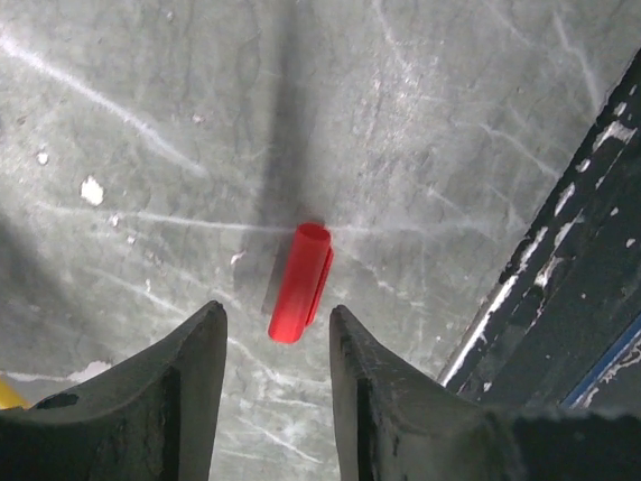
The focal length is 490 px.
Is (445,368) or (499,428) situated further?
(445,368)

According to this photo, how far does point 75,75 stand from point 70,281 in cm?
6.7

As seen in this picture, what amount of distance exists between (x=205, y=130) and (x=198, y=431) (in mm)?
75

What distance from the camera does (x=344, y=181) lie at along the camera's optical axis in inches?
5.55

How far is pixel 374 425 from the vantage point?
0.205 feet

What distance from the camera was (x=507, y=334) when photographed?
185mm

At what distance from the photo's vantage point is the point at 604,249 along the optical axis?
165 millimetres

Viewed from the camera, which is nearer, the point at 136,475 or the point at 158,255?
the point at 136,475

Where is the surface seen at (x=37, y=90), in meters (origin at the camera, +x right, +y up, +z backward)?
(-0.071, 0.038, -0.118)

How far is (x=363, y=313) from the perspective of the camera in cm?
17.2

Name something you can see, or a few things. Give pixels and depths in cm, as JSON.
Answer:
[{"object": "black rail", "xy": [631, 204], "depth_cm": 15.6}, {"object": "red marker cap", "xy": [300, 281], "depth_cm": 15.0}]

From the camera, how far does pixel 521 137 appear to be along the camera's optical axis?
0.14 metres

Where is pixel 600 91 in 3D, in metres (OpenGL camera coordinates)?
(0.075, 0.040, -0.134)

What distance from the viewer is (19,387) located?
0.578 feet

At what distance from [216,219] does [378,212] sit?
0.05 m

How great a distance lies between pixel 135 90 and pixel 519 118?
102 millimetres

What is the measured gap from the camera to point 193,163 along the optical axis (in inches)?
5.24

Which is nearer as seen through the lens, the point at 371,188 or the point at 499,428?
the point at 499,428
